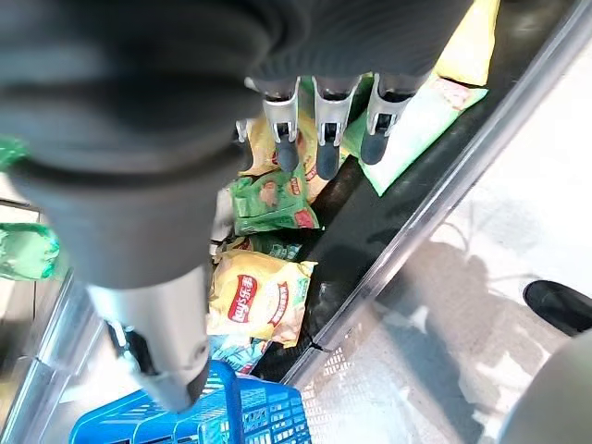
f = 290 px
camera depth of the point at [327, 349]: 54.6 centimetres
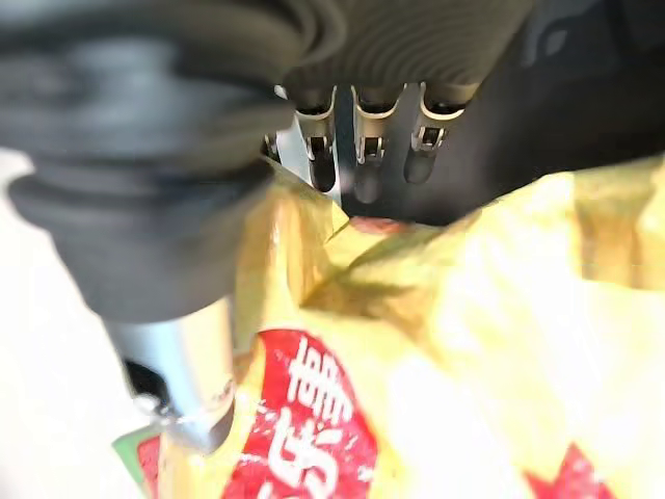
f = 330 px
camera depth of the point at [397, 29]: 6.3 centimetres
